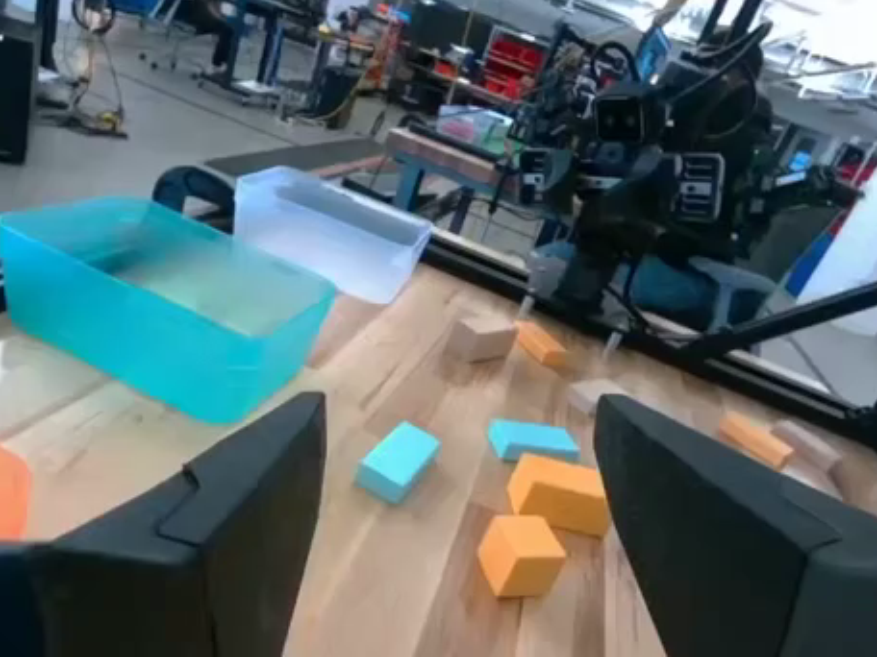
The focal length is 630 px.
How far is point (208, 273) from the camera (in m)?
0.471
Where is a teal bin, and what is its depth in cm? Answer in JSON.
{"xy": [187, 312], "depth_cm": 33.4}
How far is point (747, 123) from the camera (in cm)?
57.0
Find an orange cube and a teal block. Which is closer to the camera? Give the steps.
Orange cube: pixel (520, 552), depth ≈ 30.8 cm
Teal block: pixel (397, 462), depth ≈ 36.8 cm
Comparison: 30.8 < 36.8
Answer: orange cube
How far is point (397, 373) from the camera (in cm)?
49.4
